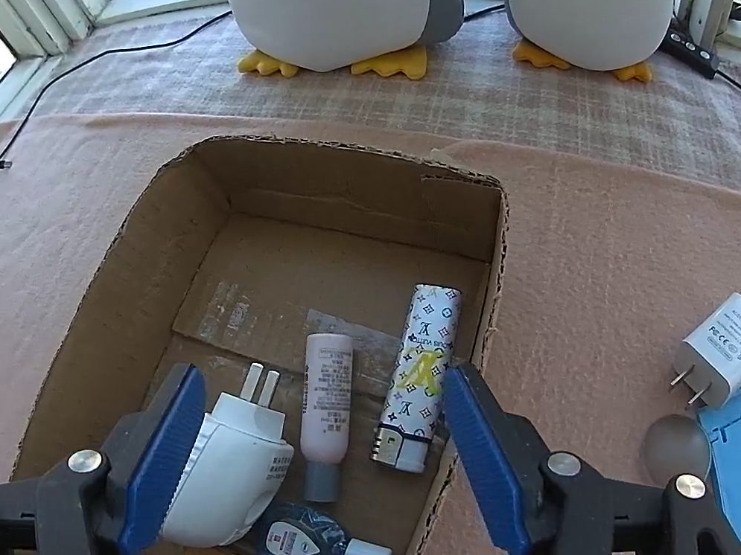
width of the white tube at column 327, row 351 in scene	19 mm
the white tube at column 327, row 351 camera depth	189 mm
